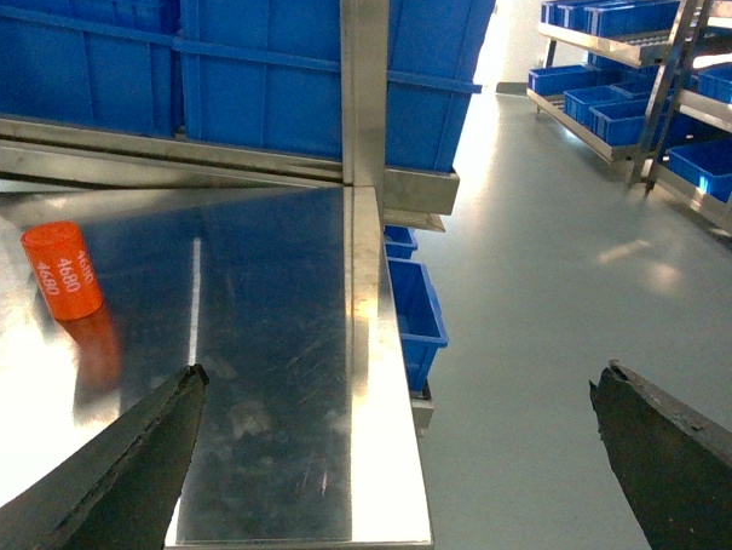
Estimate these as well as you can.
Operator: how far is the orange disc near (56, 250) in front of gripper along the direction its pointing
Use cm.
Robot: 29.9
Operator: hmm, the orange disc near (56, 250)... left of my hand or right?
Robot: left
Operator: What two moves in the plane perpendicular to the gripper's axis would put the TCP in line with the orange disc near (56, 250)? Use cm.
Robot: left by 27.8 and down by 12.9
